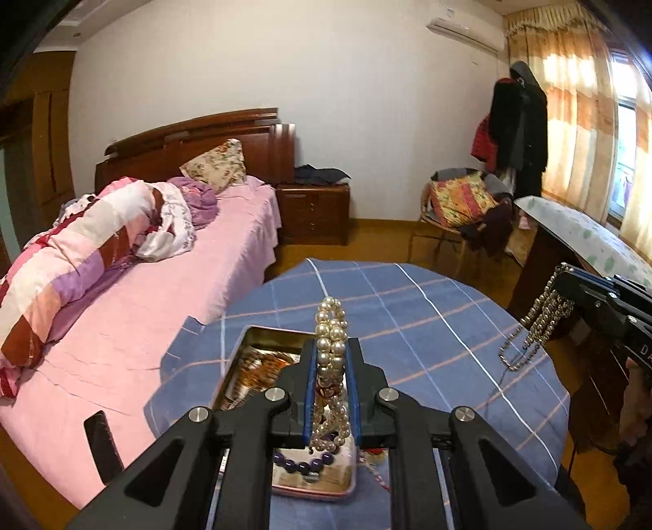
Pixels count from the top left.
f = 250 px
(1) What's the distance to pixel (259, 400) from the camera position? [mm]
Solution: 75mm
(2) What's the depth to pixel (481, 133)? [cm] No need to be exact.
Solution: 149cm
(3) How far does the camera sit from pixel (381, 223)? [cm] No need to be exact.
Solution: 230cm
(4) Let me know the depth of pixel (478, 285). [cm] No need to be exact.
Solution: 156cm
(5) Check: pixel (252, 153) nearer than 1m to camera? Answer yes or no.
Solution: no
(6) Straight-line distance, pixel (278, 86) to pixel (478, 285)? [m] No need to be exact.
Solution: 2.17m
